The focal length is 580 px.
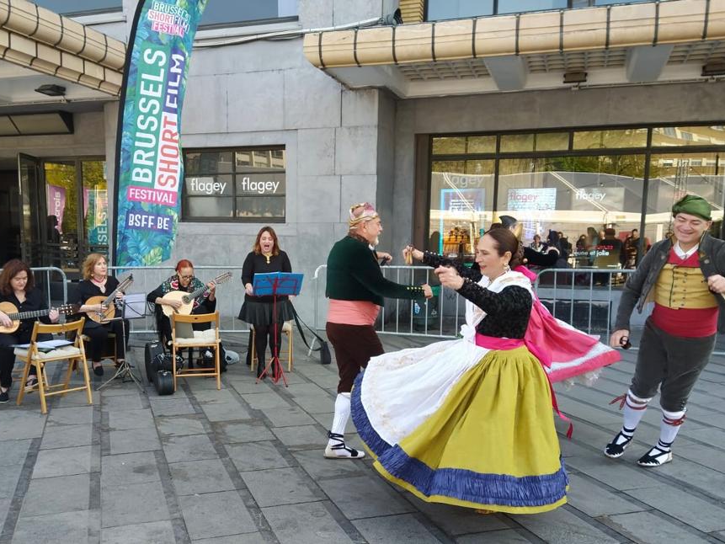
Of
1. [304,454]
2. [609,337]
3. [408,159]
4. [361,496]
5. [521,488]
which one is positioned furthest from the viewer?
[408,159]

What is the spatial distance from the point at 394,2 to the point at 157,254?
5.39 meters

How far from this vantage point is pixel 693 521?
137 inches

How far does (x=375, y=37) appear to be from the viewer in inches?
291

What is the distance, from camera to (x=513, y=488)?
2.99 metres

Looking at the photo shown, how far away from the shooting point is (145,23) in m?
7.47

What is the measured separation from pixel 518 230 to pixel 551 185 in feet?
15.6

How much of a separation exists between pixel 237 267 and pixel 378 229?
4.45 m

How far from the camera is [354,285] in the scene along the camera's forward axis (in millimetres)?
4129

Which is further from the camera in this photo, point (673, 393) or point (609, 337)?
point (609, 337)

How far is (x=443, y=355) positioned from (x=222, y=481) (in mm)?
1767

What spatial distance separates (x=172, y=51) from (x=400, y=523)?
678cm

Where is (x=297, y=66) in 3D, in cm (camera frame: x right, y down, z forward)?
(-106, -335, 941)

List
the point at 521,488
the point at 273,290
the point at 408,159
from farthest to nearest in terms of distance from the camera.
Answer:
1. the point at 408,159
2. the point at 273,290
3. the point at 521,488

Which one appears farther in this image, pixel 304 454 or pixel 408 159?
pixel 408 159

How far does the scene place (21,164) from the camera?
11551mm

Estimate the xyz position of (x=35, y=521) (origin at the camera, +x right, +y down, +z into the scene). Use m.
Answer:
(-1.90, 1.45, 3.34)

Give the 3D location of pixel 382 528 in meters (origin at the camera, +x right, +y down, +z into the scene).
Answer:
(0.12, 1.48, 3.35)

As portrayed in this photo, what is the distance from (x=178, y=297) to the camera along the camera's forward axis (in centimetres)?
646

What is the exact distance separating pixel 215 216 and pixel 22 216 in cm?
462

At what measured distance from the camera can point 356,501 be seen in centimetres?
367

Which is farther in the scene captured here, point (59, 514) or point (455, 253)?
point (455, 253)

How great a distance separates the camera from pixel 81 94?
9.77 m
